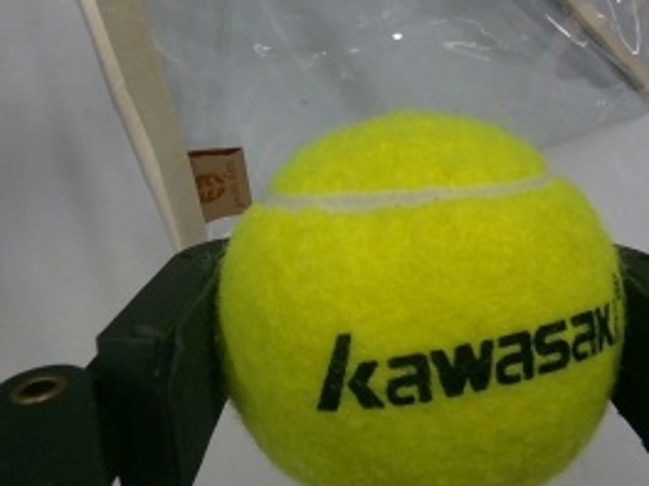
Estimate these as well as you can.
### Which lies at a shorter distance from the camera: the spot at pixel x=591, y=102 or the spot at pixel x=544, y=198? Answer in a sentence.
It's the spot at pixel x=544, y=198.

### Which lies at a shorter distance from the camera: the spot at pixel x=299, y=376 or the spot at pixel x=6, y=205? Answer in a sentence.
It's the spot at pixel x=299, y=376.

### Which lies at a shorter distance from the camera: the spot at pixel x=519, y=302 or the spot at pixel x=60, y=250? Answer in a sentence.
It's the spot at pixel x=519, y=302.

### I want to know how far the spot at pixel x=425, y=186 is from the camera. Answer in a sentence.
That's 6.6 centimeters.

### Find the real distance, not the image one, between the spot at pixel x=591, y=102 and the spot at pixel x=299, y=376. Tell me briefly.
Close to 25.6 centimeters.

